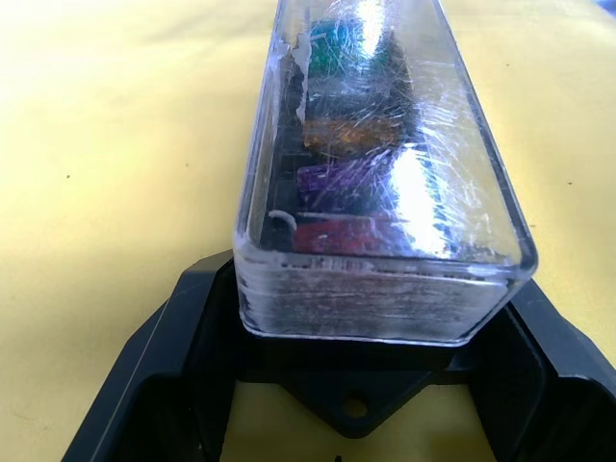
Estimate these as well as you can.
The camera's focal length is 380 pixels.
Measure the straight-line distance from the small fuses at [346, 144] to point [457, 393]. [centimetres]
The 3D distance between the small fuses at [346, 144] and point [457, 393] comes to 5.5 centimetres.
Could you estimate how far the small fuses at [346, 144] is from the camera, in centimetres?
Looking through the camera, the small fuses at [346, 144] is about 6.6 centimetres away.
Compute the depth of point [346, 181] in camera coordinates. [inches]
In camera coordinates, point [346, 181] has a depth of 2.4 inches.
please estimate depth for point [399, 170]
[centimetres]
The distance between the lens and point [399, 170] is 6.3 centimetres.
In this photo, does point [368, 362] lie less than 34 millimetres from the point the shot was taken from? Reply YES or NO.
NO
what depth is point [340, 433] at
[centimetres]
From where the picture was taken, point [340, 433] is about 7.3 centimetres away.
